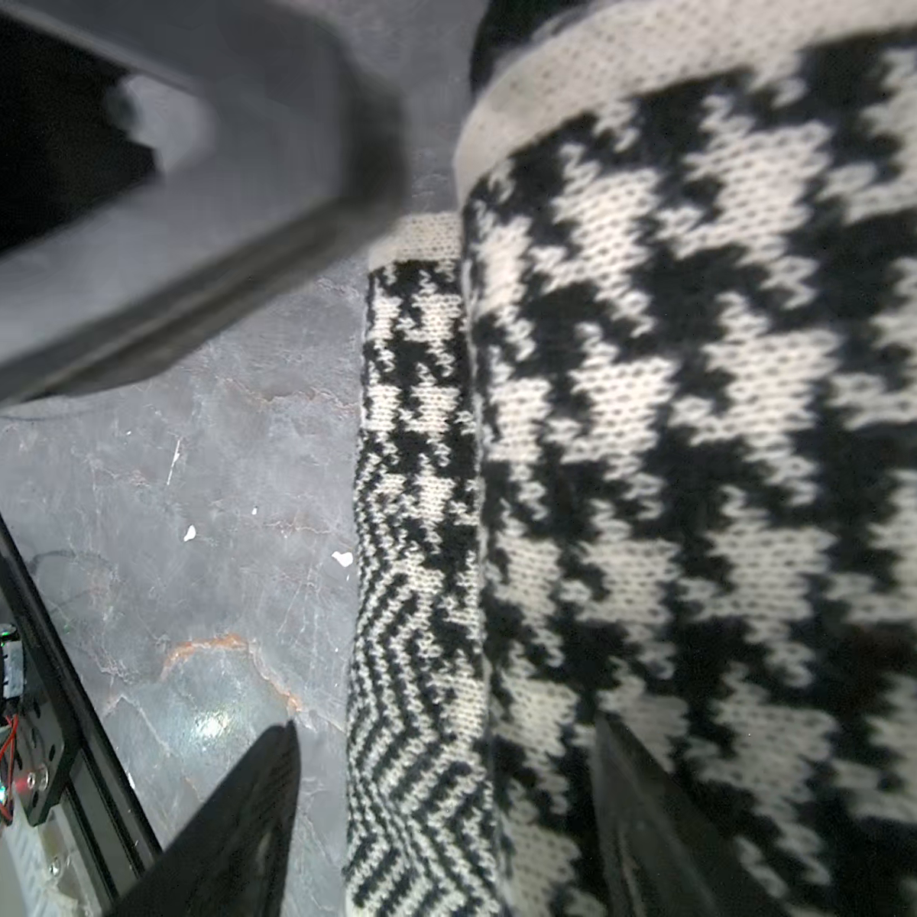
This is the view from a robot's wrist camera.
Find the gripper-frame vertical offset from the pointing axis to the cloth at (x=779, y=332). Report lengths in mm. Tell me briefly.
68 millimetres up in the wrist view.
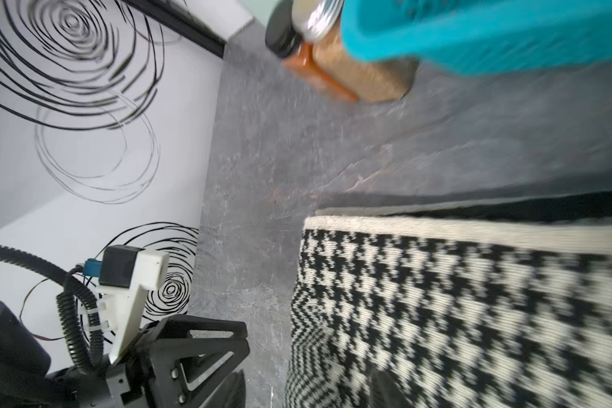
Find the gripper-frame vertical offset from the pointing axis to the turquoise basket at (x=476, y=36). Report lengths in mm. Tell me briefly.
109 millimetres up in the wrist view.
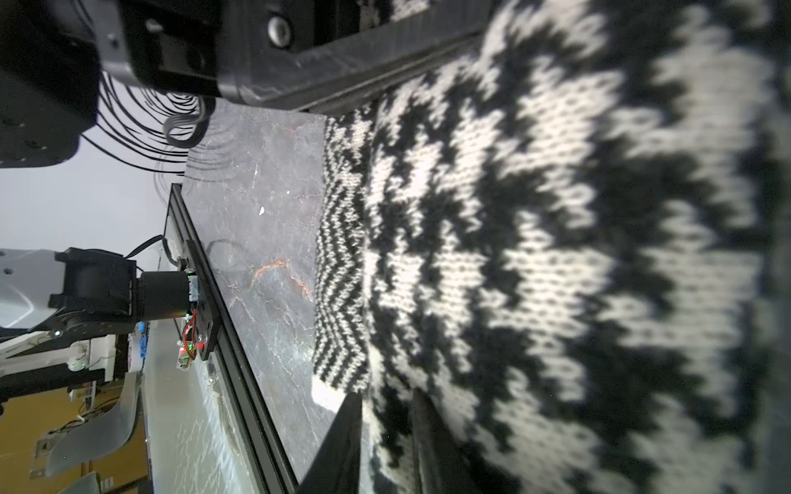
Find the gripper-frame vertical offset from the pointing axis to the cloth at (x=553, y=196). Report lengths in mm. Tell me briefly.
70 millimetres up in the wrist view.
